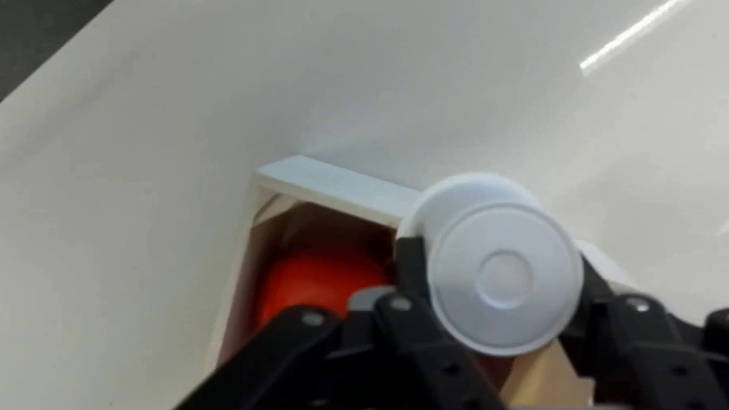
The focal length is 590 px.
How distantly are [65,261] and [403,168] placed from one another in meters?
0.165

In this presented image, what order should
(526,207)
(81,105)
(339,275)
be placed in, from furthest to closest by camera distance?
(81,105), (339,275), (526,207)

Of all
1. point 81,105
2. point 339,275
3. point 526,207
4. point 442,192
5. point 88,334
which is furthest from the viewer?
point 88,334

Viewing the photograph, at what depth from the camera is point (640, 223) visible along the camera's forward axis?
0.245 meters

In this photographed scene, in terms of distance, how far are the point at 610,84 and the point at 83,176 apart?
23.2cm

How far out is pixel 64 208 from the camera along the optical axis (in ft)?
0.902

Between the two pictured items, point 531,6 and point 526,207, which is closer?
point 526,207

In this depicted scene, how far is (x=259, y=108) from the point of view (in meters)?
0.255

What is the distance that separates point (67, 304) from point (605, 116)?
0.845 ft

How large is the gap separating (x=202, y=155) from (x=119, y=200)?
4.6cm

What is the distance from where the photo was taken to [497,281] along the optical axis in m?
0.141

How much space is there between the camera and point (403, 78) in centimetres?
24.5

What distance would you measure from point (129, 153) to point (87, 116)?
0.024 m

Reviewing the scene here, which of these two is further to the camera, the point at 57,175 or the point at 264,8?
the point at 57,175

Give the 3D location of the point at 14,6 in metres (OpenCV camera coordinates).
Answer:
(-0.176, -0.100, 0.300)

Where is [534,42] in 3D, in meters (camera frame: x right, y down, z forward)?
(0.068, -0.065, 0.236)

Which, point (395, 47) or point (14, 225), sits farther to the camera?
point (14, 225)

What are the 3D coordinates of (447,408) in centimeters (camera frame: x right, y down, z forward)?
(1.2, 3.0, 8.7)

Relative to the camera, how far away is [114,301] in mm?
280

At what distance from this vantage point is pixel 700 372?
0.315 feet

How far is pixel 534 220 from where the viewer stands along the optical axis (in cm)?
14.2

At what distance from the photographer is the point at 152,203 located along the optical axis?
0.269m

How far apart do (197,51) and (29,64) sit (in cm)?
10.9
